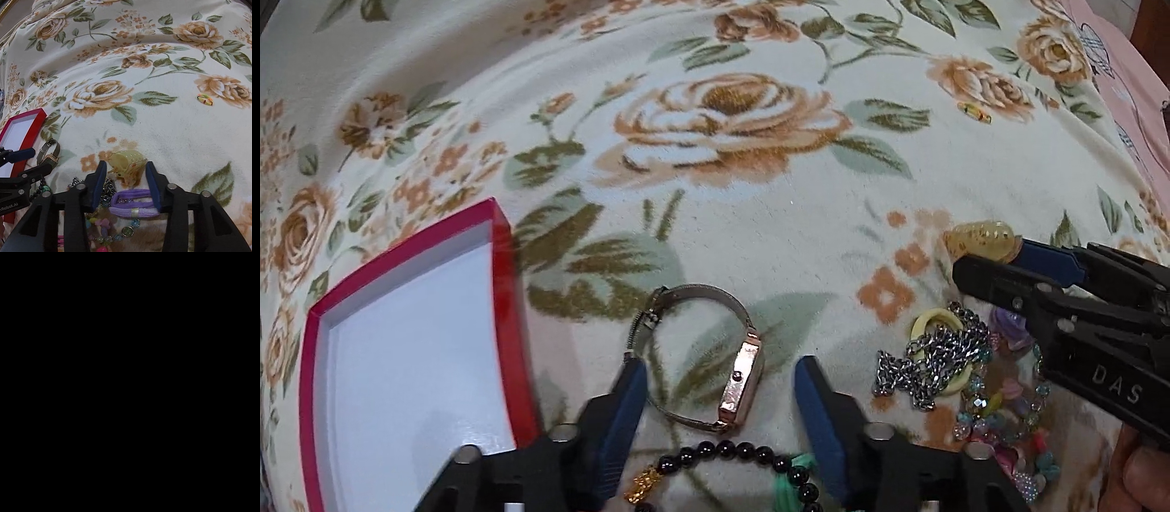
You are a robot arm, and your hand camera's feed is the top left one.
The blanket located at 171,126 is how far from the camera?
15.0 cm

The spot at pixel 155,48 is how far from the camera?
32.0 cm

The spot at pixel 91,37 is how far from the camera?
33.6 cm

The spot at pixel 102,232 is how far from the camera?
8.4 cm

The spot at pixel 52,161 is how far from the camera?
15.7 cm

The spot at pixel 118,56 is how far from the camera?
34.0 cm

